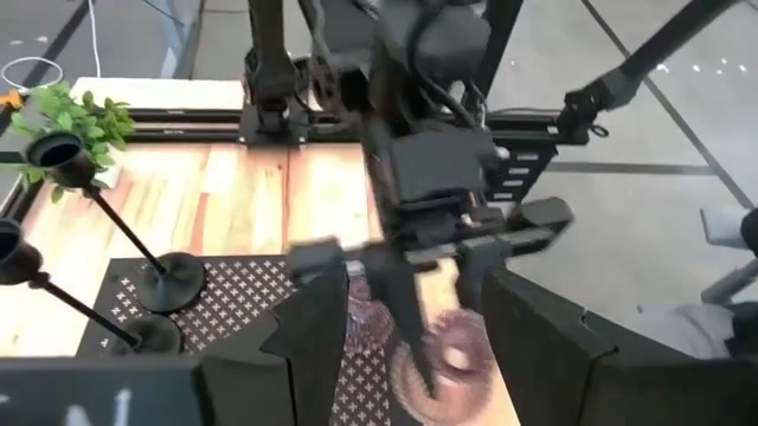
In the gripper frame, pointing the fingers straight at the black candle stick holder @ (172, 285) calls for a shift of 222 mm left and 140 mm down.
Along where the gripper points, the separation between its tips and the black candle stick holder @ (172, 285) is 239 mm.
